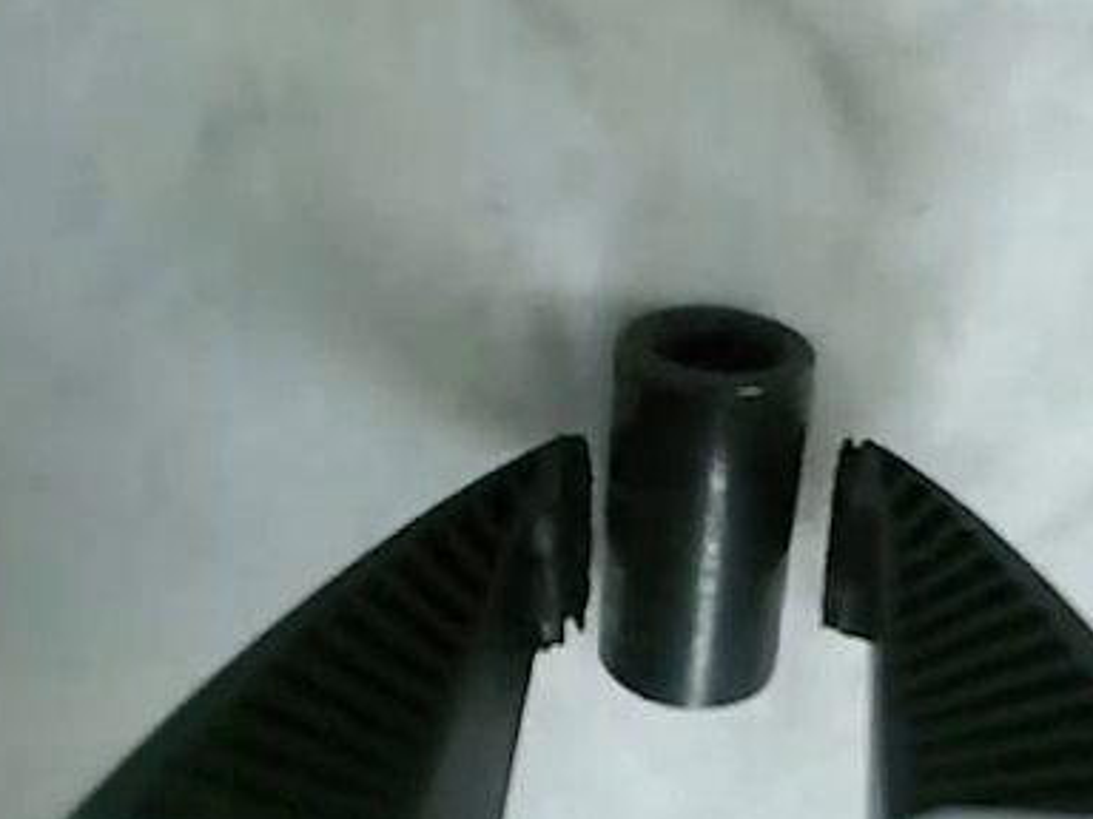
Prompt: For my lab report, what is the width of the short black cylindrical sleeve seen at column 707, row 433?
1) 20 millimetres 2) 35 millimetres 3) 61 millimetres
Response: 1)

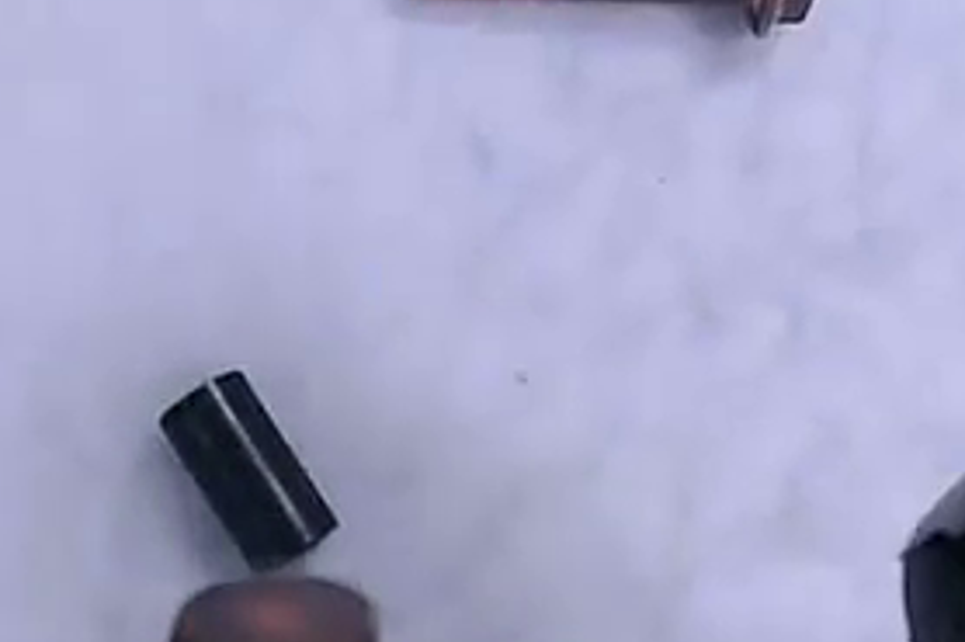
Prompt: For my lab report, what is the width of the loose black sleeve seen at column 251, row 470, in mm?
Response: 17 millimetres

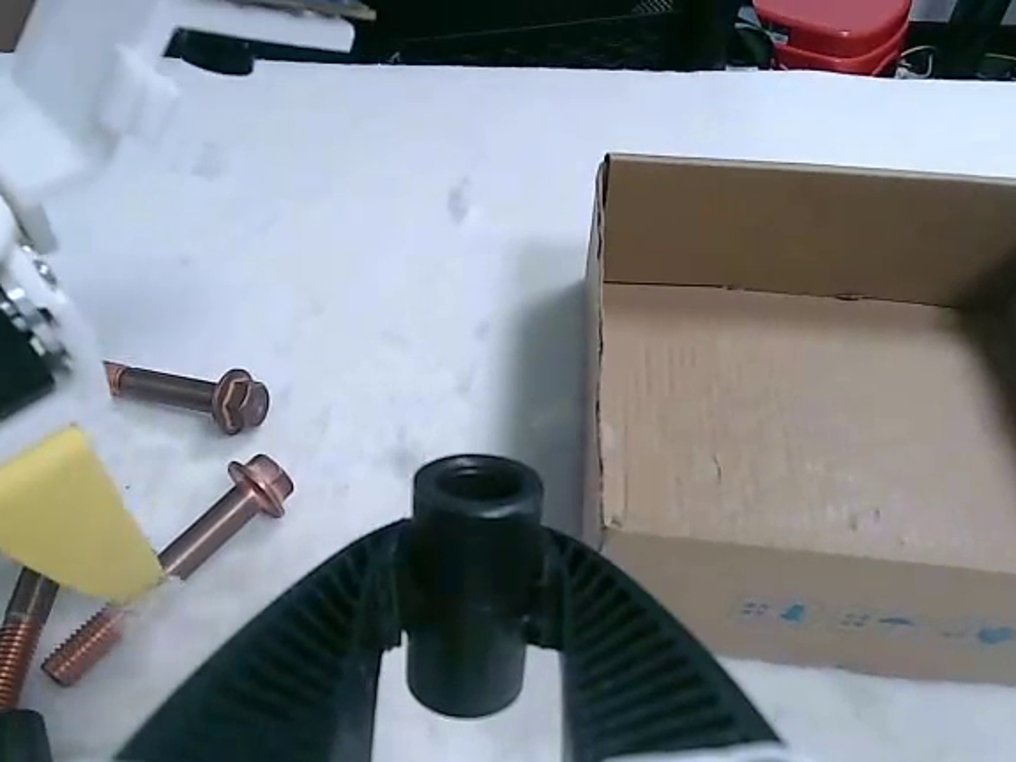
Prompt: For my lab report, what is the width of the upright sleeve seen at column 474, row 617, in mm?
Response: 23 millimetres

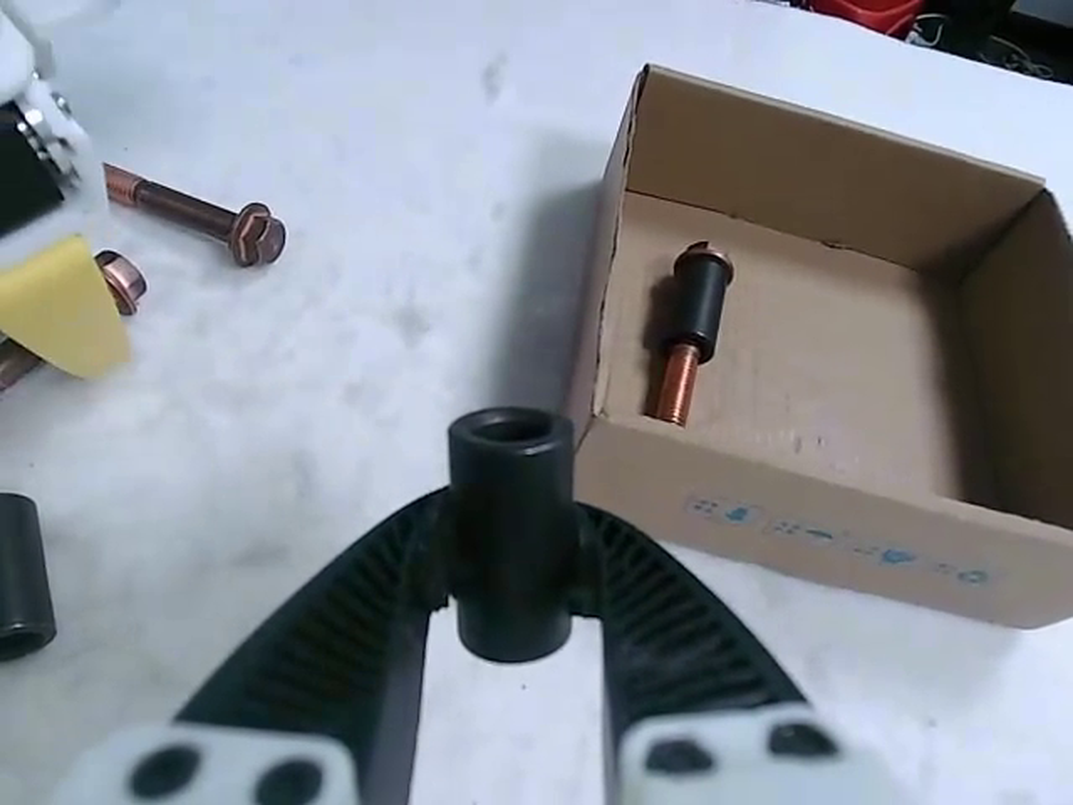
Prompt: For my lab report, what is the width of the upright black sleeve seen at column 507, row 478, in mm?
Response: 22 millimetres

